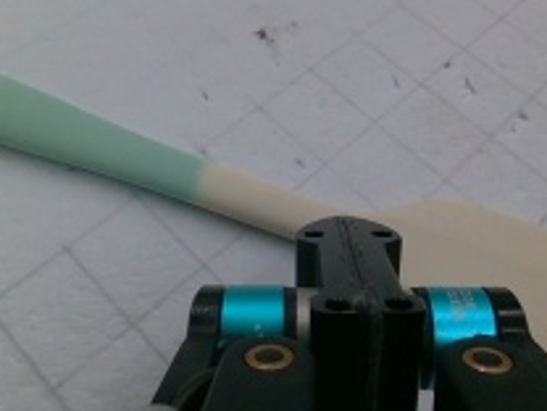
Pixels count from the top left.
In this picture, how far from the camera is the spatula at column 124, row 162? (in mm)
The depth is 134 millimeters.
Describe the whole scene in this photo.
A kitchen utensil with a mint green handle and a beige head, which looks like a spatula, lies on a pale surface marked with grid lines and small dark specks. A black gripper with shiny blue cylindrical parts reaches in from the bottom and covers part of the utensil.
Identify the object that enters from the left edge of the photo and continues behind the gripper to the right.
It is a kitchen utensil that looks like a spatula.
